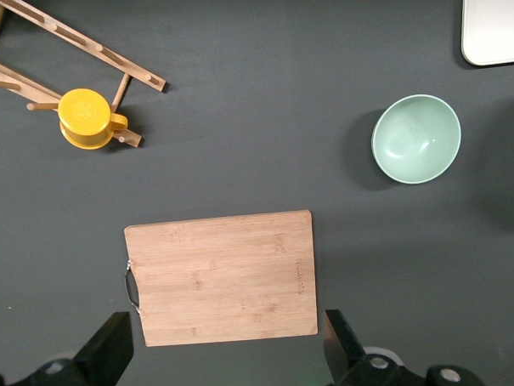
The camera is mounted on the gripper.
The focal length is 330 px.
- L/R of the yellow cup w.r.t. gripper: left
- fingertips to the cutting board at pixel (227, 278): 17.3 inches
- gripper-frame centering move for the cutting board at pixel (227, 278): 1.2 inches left and 4.1 inches down
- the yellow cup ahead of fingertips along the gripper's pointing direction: 12.1 inches
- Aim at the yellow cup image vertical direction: up
